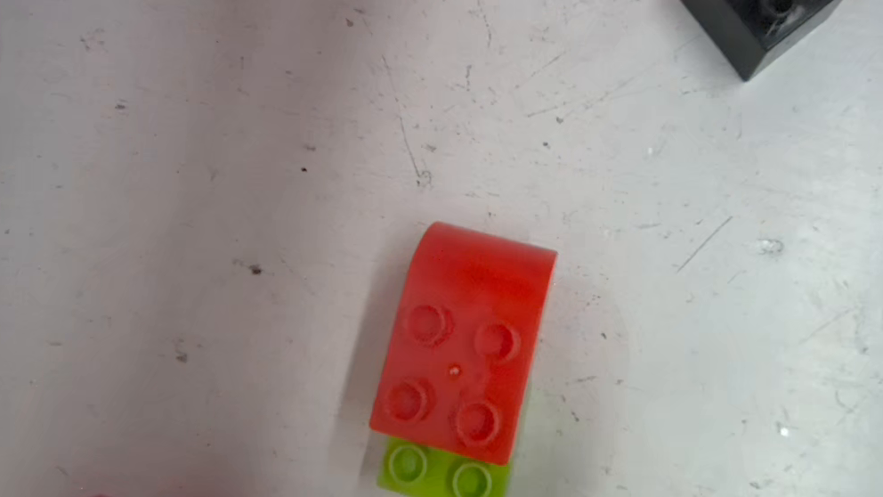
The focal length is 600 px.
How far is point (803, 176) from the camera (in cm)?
16.9
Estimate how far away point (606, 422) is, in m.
0.163
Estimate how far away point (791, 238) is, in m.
0.167
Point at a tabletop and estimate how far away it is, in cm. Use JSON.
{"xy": [135, 290], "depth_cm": 17.5}
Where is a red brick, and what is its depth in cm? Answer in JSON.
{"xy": [463, 344], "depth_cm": 13.4}
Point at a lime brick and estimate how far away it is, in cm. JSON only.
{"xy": [445, 482], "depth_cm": 14.4}
